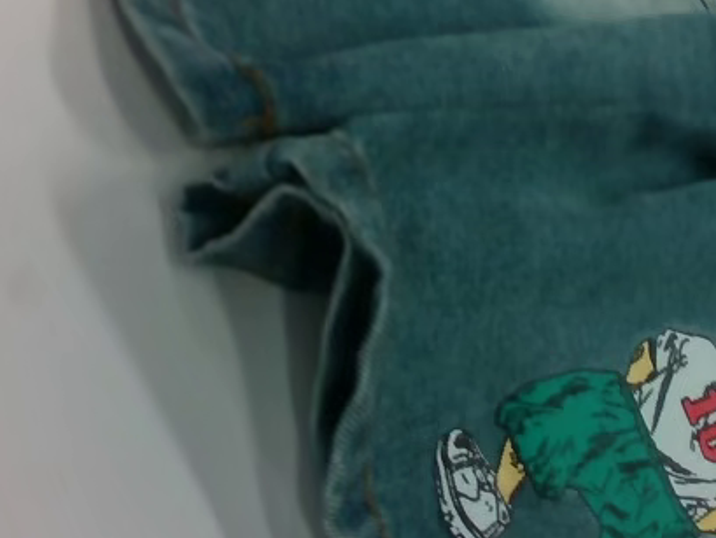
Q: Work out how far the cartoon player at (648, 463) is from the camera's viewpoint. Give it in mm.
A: 258 mm
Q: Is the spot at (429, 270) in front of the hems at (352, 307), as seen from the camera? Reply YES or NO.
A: NO
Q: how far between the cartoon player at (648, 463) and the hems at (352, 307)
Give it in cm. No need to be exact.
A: 10 cm
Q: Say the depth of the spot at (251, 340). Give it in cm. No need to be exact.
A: 20 cm
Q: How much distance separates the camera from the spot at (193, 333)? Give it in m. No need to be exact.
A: 0.19 m
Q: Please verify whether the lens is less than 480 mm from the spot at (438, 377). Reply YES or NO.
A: YES
